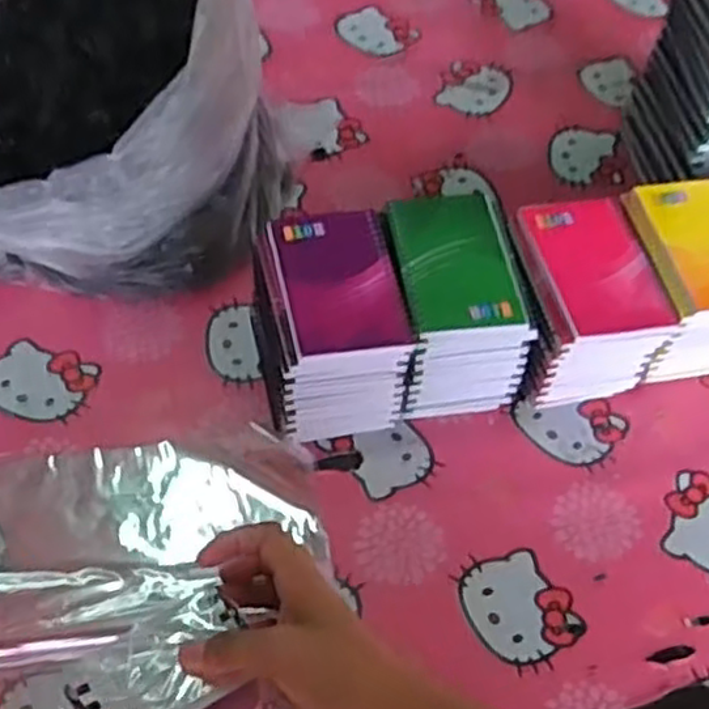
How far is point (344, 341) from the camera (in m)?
0.61
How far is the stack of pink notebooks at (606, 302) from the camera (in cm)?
69.5
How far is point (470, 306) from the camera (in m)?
0.64
